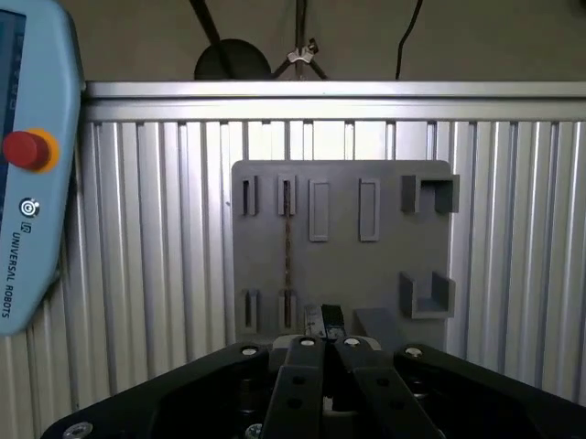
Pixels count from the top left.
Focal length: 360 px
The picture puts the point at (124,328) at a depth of 35.7 centimetres.
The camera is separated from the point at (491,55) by 112.0 centimetres.
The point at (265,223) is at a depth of 34.2 centimetres.
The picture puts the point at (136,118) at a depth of 33.8 centimetres.
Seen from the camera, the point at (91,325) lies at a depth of 35.8 centimetres.
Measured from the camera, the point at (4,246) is 31.1 centimetres away.
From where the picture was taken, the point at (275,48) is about 110.7 centimetres away.
